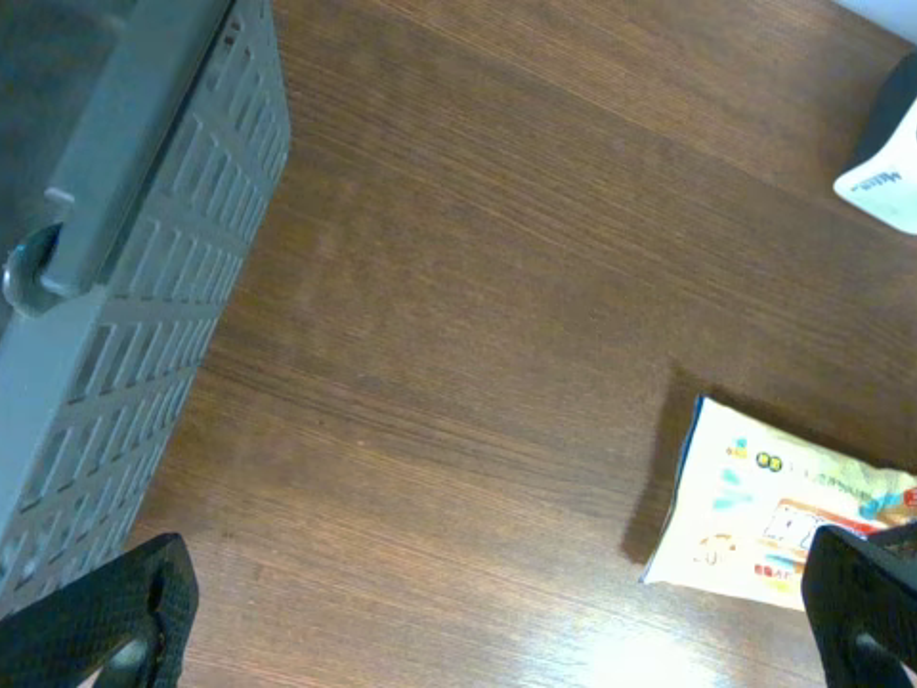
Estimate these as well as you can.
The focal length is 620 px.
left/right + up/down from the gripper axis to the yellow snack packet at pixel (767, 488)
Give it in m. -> 0.19 meters right; 0.21 meters down
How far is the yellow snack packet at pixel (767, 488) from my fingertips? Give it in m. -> 0.40 meters
